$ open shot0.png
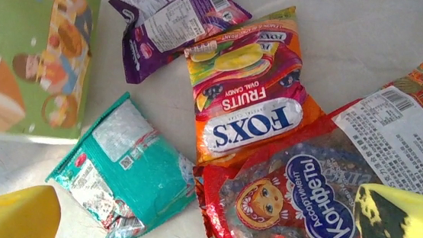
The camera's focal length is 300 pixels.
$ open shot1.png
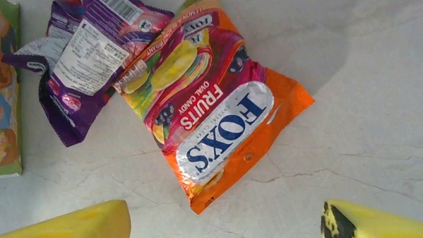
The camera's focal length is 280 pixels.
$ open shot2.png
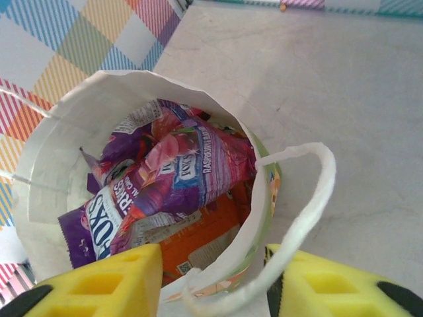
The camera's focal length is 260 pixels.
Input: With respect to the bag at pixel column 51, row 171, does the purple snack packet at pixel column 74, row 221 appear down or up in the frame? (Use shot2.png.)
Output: Down
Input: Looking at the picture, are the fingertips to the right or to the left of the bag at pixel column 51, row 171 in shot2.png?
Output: Right
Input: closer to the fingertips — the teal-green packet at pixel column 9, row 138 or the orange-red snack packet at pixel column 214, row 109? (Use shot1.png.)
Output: The orange-red snack packet
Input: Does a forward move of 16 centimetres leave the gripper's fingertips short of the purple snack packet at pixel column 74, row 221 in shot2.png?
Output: No
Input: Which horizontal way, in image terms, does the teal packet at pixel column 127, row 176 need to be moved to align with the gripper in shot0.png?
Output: Right
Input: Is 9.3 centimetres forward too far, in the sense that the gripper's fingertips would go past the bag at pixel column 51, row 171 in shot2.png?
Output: No
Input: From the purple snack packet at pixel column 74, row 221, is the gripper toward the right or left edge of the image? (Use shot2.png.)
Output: Right
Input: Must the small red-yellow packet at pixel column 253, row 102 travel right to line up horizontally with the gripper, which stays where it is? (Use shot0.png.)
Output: No
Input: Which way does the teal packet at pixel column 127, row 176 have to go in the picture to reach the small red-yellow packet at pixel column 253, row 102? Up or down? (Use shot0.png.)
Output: Up
